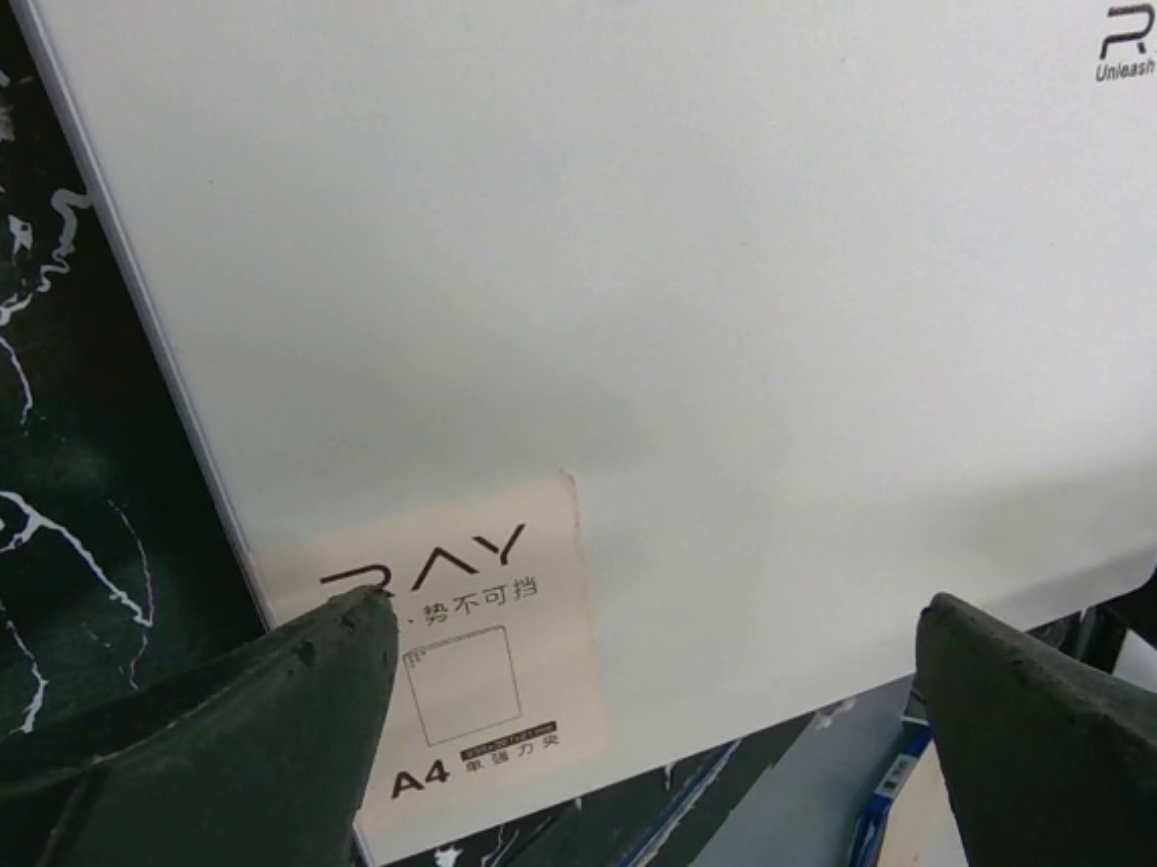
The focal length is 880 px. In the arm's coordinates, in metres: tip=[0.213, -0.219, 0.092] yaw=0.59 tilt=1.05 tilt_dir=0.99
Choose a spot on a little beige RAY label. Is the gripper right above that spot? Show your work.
Little beige RAY label: pixel (477, 566)
Going straight down, the gripper lands at: (500, 540)
Error right in the image ~ -0.003 m
Error up in the image ~ -0.005 m
Image right, in the arm's axes = (cos(yaw), sin(yaw)) = (cos(0.59), sin(0.59)) = (0.831, 0.556)
Image up, in the arm's axes = (-sin(yaw), cos(yaw)) = (-0.556, 0.831)
Move = error right * image right + error up * image up = -0.003 * (0.831, 0.556) + (-0.005) * (-0.556, 0.831) = (0.000, -0.006) m
New position = tip + move = (0.213, -0.219) + (0.000, -0.006) = (0.213, -0.225) m
Distance to move = sqrt(0.000**2 + (-0.006)**2) = 0.006 m
Lined up (within 0.02 m)? 0.006 < 0.02, so yes
